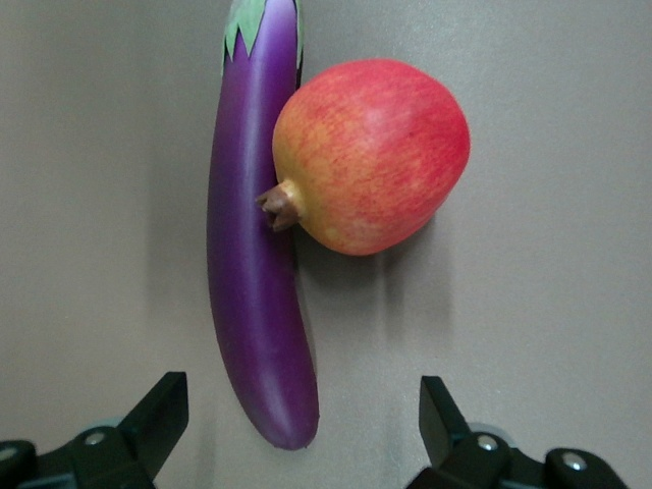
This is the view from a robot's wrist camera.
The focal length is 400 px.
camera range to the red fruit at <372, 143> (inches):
5.0
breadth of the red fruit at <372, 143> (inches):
2.7
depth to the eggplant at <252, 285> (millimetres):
169
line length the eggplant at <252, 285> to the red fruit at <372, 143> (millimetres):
80
